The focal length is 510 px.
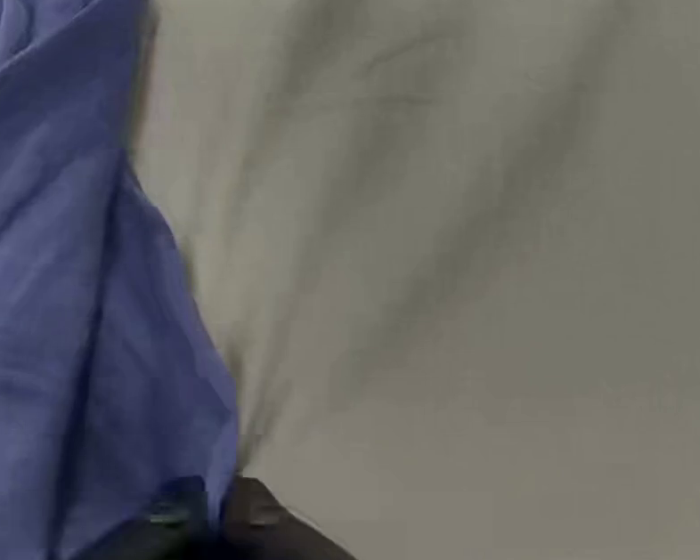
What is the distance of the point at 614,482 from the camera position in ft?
0.37

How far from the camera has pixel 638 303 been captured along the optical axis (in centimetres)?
11.7

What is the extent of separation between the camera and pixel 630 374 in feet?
0.38

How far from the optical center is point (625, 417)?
11.4 cm

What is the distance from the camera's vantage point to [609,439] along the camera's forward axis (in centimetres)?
11.3

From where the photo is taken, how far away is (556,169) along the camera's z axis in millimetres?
120
